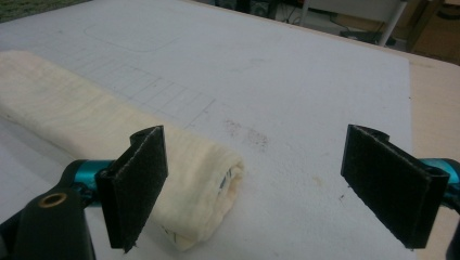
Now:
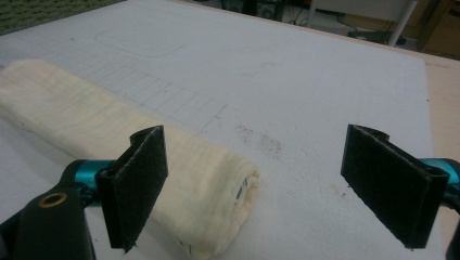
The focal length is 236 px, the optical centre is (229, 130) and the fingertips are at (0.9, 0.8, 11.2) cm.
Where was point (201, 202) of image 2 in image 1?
[186, 192]
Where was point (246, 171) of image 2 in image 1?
[231, 162]
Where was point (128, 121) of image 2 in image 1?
[116, 114]
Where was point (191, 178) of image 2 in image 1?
[177, 169]
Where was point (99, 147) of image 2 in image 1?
[86, 139]
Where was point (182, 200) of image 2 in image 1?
[168, 191]
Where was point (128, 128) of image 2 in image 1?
[116, 120]
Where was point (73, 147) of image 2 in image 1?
[59, 139]
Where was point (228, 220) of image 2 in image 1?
[211, 208]
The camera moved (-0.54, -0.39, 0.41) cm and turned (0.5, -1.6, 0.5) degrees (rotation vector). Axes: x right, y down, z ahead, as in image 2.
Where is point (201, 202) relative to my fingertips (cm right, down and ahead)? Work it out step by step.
Same point in image 1: (186, 192)
Lens distortion: small
Without the rotation = (186, 192) rotated by (-0.5, 1.6, -0.5) degrees = (193, 194)
Parallax in x = 193 - 201 = -8 px, too small to triangulate
Estimated depth ≈ 14.8 cm
Right of the camera = (x - centre x) · depth / focal length = (201 - 229) · 14.8 / 236 = -1.8 cm
Down from the camera = (y - centre y) · depth / focal length = (202 - 130) · 14.8 / 236 = 4.5 cm
Offset = (right, down, depth) - fingertips = (-1.8, 4.5, 14.8) - (0.9, 0.8, 11.2) = (-2.7, 3.7, 3.6) cm
Between the fingers? no
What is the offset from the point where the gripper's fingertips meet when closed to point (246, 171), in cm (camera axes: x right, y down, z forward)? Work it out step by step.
Same point in image 1: (231, 162)
Lens distortion: small
Without the rotation = (231, 162) rotated by (-0.5, 1.6, -0.5) degrees = (238, 164)
Parallax in x = 238 - 246 = -8 px, too small to triangulate
Estimated depth ≈ 15.9 cm
Right of the camera = (x - centre x) · depth / focal length = (246 - 229) · 15.9 / 236 = 1.1 cm
Down from the camera = (y - centre y) · depth / focal length = (171 - 130) · 15.9 / 236 = 2.8 cm
Offset = (right, down, depth) - fingertips = (1.1, 2.8, 15.9) - (0.9, 0.8, 11.2) = (0.2, 2.0, 4.7) cm
Between the fingers? no
